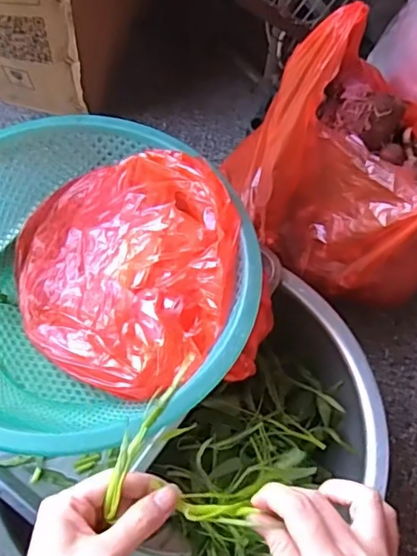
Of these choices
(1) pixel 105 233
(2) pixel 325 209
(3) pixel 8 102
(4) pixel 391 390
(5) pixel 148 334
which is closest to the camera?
(5) pixel 148 334

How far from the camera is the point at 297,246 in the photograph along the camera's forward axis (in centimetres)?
70.6

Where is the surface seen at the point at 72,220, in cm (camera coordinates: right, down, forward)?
(-15.5, -6.5, 63.1)

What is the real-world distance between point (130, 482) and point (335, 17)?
446mm

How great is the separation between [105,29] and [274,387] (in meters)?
0.54

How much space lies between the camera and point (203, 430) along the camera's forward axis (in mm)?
670

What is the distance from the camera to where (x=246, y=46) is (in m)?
0.92

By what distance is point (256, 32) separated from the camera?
90.2 cm

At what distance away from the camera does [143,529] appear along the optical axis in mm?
325

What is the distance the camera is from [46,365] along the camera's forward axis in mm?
585

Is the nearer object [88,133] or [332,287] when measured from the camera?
[88,133]

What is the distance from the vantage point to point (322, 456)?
2.136 ft

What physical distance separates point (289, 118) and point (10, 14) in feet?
1.27

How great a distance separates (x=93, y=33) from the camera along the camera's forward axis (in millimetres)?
754

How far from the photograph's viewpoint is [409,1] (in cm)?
71.0

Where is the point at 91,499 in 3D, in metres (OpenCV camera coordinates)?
(-0.071, 0.135, 0.339)

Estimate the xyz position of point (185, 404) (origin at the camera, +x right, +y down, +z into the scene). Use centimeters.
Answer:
(-1.9, 10.2, 45.3)

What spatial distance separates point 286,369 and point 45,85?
1.751 ft

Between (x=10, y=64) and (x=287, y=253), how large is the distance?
1.554 ft

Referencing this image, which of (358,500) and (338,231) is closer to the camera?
(358,500)

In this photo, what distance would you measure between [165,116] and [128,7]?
6.86 inches

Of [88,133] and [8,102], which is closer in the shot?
[88,133]

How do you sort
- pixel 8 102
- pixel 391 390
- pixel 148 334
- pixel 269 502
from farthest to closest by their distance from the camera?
pixel 8 102, pixel 391 390, pixel 148 334, pixel 269 502
